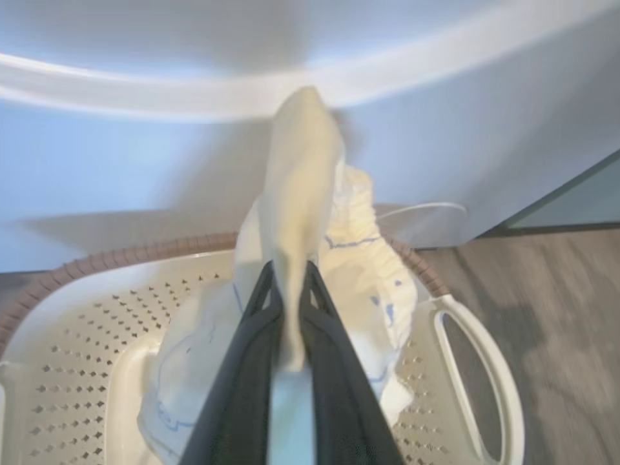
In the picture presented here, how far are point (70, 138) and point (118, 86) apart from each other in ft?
0.132

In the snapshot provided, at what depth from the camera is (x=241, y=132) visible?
0.166 m

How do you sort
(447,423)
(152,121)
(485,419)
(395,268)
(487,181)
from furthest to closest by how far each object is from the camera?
(485,419), (487,181), (447,423), (152,121), (395,268)

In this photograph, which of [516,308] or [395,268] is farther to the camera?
[516,308]

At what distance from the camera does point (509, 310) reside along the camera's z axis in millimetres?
435

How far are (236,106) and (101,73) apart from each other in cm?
6.2

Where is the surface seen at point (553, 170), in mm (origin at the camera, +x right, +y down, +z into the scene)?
(190, -48, 251)

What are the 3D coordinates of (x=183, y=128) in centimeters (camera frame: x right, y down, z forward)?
(-6.5, -5.3, 15.7)

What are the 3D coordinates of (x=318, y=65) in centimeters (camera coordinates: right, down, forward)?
(0.4, -7.9, 14.7)

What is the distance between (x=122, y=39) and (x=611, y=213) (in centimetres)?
52.1

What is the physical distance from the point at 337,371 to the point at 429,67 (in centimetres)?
14.0

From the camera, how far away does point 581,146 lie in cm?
22.2

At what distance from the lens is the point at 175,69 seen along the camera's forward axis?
13.8cm

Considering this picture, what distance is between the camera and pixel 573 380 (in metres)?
0.415

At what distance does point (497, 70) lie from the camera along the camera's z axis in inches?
5.76

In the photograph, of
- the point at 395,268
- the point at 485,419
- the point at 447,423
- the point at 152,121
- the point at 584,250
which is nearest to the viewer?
the point at 395,268

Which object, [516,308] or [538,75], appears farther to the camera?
[516,308]

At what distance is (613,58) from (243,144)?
0.617ft

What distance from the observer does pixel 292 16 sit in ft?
0.417

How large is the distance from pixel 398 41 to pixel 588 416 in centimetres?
51.5

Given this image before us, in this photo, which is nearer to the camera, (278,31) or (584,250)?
(278,31)

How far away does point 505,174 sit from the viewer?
245 mm

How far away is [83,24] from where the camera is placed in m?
0.115
